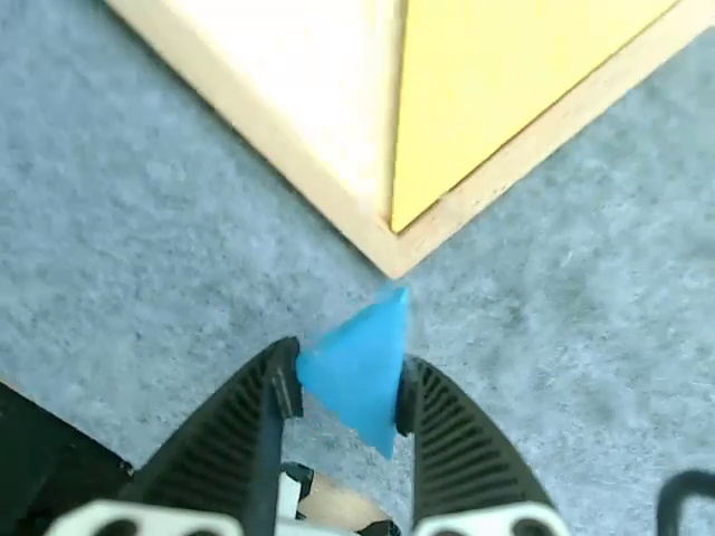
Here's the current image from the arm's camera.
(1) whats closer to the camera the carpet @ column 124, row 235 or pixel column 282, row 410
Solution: pixel column 282, row 410
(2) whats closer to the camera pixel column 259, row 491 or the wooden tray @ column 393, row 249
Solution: pixel column 259, row 491
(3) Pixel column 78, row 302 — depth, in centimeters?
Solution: 15.8
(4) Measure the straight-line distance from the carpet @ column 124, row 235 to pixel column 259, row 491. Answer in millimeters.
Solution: 96
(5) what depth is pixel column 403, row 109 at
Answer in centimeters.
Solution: 12.0
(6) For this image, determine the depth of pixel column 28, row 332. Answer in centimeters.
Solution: 16.4
